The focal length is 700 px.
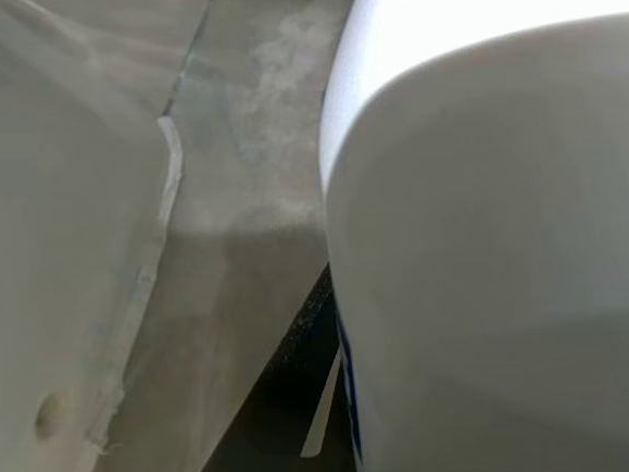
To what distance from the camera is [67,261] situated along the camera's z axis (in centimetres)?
28.2

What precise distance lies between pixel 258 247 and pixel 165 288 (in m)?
0.045

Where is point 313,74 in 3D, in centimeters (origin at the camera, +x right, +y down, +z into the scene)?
(0.1, -8.2, 37.2)

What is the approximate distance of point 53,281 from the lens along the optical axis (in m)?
0.276

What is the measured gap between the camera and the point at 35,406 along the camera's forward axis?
0.894 ft

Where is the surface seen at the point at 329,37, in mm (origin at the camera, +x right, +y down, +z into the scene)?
(10, -104, 383)

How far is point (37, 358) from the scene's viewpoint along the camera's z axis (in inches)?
10.66

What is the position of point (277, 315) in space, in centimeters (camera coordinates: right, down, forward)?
(-1.5, 3.6, 32.4)

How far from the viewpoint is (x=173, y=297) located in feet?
1.092

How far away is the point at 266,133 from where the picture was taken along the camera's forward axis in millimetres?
359

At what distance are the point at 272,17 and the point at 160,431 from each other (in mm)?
215

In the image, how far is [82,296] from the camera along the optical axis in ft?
0.953

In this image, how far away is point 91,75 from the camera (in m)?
0.377

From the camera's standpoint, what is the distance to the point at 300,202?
34.3 centimetres
